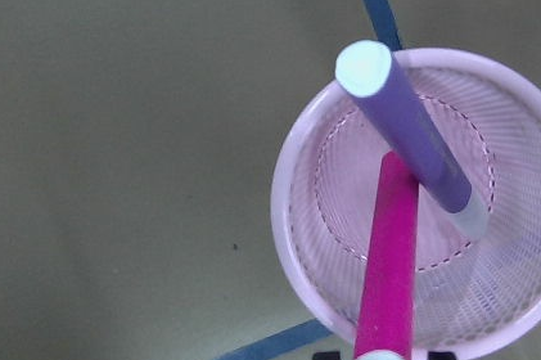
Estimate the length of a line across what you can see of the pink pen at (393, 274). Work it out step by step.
Actual size ≈ 1.4 cm
Edge pixels: (365, 273), (413, 276)
Size in the image = √((413 − 365)² + (276 − 273)²) = 48 px
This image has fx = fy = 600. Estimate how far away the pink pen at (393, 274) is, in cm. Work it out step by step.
Depth = focal length × actual size ÷ size in the image = 600 × 1.4 ÷ 48 = 17.5 cm
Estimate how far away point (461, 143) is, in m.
0.263
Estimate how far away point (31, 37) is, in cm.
26.9
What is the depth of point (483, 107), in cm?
21.2
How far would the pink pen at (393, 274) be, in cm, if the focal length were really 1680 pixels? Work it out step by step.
Depth = focal length × actual size ÷ size in the image = 1680 × 1.4 ÷ 48 = 49.0 cm
